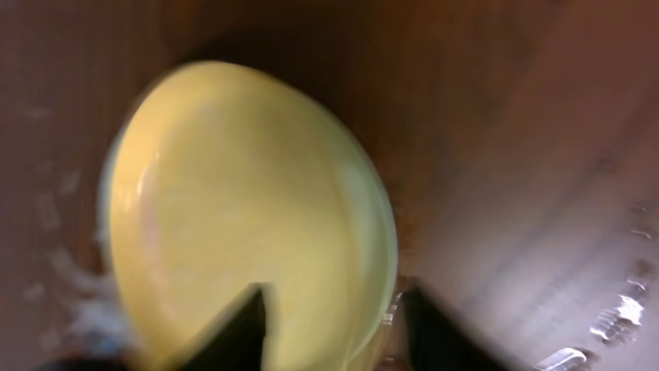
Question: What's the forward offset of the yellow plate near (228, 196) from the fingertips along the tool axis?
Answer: 10.6 centimetres.

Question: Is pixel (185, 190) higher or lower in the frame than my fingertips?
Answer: Higher.

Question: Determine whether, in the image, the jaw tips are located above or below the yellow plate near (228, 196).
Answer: Below.

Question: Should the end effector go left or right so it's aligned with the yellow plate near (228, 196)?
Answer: Left.

